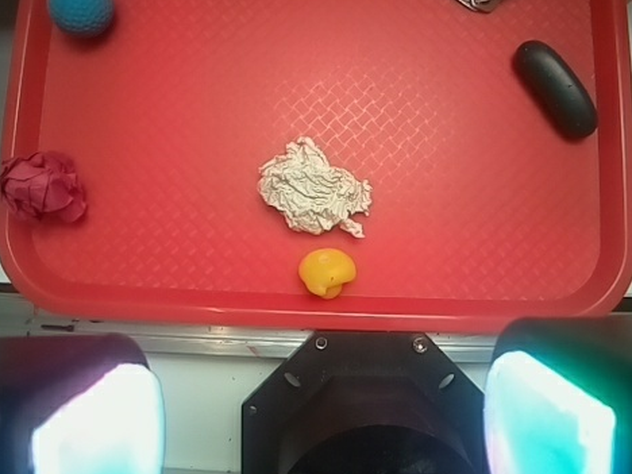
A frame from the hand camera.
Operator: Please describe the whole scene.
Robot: A textured tray holds several small, scattered objects, including crumpled pieces, a ball, a smooth dark oblong item and a small rounded yellow item. Part of a dark gripper shows along the bottom edge, with bright glowing areas on both sides.
Operator: Please determine how far apart the item at (x=327, y=272) and the item at (x=554, y=88) are.
Robot: Approx. 182 mm
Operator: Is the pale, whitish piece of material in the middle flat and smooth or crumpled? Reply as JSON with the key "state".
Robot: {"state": "crumpled"}
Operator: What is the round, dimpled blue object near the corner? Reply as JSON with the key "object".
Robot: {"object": "ball"}
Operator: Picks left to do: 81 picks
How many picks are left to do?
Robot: There are 81 picks left to do.
Operator: In this picture, how far from the camera is the item at (x=554, y=88)?
Robot: Approx. 273 mm
Operator: To pick up the item at (x=327, y=272), how wide is it across?
Robot: Approx. 31 mm
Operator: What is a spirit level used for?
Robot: A spirit level is used to check whether a surface is perfectly horizontal or vertical.
